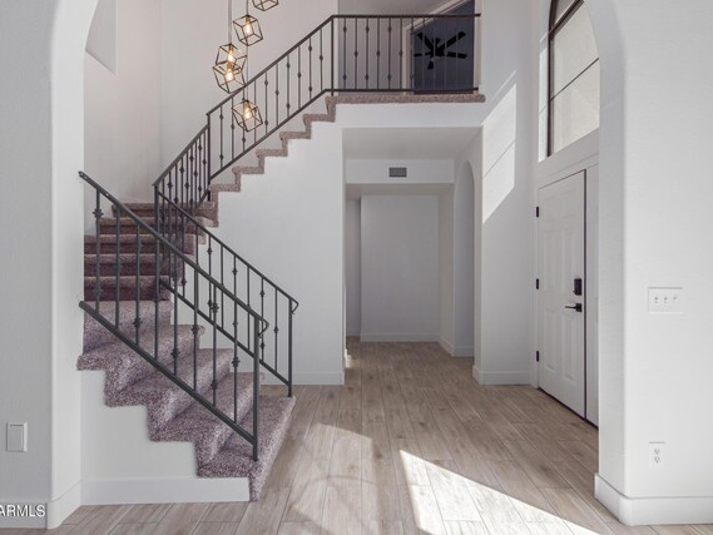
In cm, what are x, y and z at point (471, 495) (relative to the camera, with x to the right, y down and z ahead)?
(65, 128, 279)

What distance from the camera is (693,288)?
8.15ft

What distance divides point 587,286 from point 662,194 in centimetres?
177

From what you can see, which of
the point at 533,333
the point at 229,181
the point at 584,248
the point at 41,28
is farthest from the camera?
the point at 229,181

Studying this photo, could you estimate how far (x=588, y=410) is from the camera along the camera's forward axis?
4087 millimetres

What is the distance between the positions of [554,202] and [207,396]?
3.62m

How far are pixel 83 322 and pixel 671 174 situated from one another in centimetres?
318

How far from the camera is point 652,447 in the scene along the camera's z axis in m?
2.48

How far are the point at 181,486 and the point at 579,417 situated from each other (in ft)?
10.6

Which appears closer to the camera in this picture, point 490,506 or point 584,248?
point 490,506

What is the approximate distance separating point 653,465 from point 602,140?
5.60 ft

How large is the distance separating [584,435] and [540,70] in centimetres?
358

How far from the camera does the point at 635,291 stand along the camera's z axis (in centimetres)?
248

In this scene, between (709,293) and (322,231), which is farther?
(322,231)

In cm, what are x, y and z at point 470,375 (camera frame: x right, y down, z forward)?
(137, 129, 594)

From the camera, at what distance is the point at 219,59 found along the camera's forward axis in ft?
23.8

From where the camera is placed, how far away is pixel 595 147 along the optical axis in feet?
12.8

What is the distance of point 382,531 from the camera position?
2408mm

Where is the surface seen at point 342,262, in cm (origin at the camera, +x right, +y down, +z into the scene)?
(-15, -6, 554)

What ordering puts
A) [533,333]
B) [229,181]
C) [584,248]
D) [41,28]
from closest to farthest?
[41,28] < [584,248] < [533,333] < [229,181]

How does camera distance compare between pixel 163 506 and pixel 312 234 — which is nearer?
pixel 163 506

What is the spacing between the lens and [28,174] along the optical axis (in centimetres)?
247

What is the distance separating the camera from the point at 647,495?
248cm
